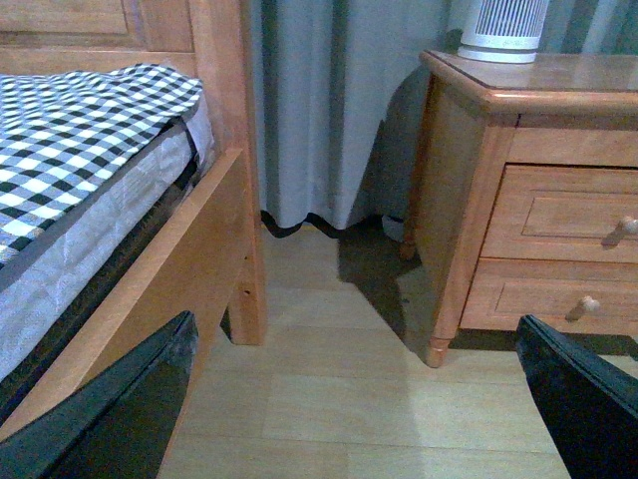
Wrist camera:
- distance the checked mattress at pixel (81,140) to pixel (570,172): 21.2 inches
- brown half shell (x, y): Not in frame
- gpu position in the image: Not found
